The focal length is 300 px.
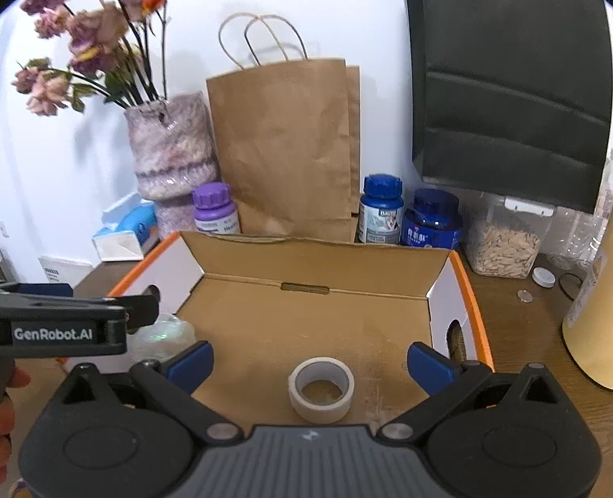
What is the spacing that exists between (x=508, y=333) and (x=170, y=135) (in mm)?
481

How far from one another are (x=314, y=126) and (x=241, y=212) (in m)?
0.17

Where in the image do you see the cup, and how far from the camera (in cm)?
(166, 333), 21.9 cm

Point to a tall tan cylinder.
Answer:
[603, 305]

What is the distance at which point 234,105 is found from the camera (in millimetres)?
366

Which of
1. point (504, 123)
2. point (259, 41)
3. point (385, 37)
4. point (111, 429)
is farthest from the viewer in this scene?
point (259, 41)

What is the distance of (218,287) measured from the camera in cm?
35.5

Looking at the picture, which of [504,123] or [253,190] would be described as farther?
[253,190]

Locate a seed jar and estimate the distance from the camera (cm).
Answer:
(505, 249), 32.4 cm

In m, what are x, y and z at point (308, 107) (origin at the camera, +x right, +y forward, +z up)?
(0.002, 0.335, 0.173)

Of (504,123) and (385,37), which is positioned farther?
(385,37)

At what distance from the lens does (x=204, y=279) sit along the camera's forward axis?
37.2 centimetres

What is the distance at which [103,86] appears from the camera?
1.042 feet

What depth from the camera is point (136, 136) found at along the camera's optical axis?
0.34 m

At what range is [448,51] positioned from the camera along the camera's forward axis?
0.23m

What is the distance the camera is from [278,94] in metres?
0.34

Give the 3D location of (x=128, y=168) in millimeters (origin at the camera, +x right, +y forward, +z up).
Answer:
(-372, 528, 175)

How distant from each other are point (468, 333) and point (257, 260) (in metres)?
0.24

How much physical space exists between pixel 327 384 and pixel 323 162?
0.26 metres

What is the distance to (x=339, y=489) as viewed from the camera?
0.120 feet
